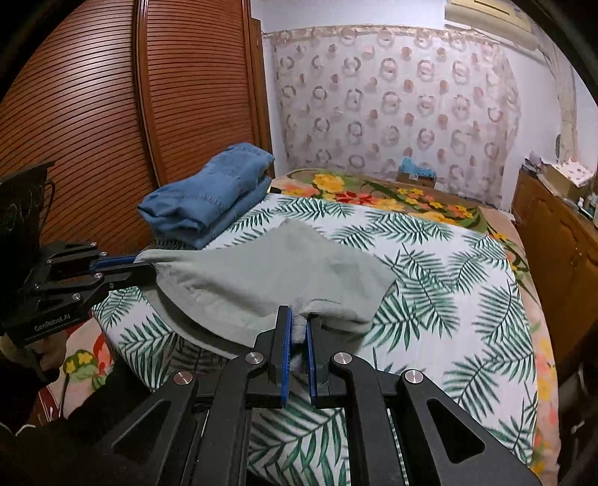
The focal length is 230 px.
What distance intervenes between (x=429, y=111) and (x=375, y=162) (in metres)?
0.731

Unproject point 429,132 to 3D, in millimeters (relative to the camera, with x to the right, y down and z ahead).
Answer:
(1149, -1091, 1624)

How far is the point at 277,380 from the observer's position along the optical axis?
2.89 inches

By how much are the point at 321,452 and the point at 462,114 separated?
2.291m

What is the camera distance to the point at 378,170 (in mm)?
2049

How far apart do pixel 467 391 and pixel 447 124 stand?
2.151 meters

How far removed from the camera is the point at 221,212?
1.485 ft

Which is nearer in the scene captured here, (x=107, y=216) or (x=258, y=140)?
(x=107, y=216)

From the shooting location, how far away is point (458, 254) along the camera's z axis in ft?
1.123

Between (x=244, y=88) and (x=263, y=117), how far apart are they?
0.946 ft

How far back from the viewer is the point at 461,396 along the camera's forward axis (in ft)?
0.551

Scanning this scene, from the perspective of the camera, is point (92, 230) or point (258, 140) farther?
point (258, 140)

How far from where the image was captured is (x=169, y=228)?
41.3 centimetres

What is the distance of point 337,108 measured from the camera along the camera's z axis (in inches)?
72.71

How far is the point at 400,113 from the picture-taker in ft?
5.378

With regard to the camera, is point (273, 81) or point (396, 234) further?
point (273, 81)

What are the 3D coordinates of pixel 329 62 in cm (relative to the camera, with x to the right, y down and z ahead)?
(30.2, -174.3, 157.8)

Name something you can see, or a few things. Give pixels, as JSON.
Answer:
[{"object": "slatted wooden wardrobe door", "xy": [93, 104]}]
